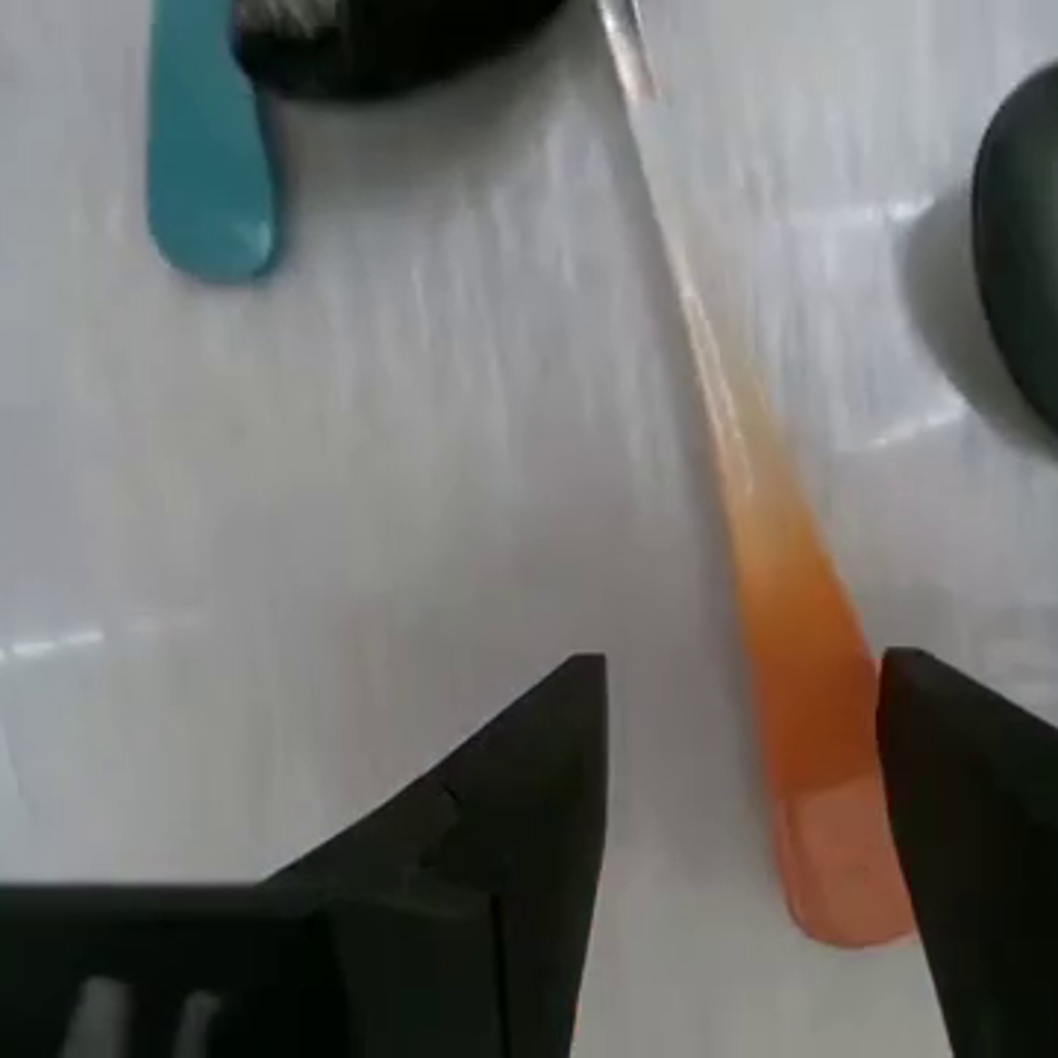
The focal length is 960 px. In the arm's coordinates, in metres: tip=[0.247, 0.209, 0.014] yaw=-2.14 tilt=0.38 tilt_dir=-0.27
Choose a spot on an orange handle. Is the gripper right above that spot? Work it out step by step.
Orange handle: pixel (806, 721)
Where the gripper would land: (736, 679)
Gap right in the picture ≈ 0.009 m
Gap up in the picture ≈ -0.005 m
Picture right, in the arm's axes = (cos(yaw), sin(yaw)) = (cos(-2.14), sin(-2.14)) = (-0.539, -0.842)
Picture up, in the arm's axes = (-sin(yaw), cos(yaw)) = (0.842, -0.539)
Move = gap right × picture right + gap up × picture up = 0.009 × (-0.539, -0.842) + (-0.005) × (0.842, -0.539) = (-0.009, -0.005) m
Target = tip + move = (0.247, 0.209) + (-0.009, -0.005) = (0.238, 0.204) m
Length of the move = √((-0.009)² + (-0.005)²) = 0.010 m
Lined up (within 0.02 m)? 0.010 < 0.02, so yes
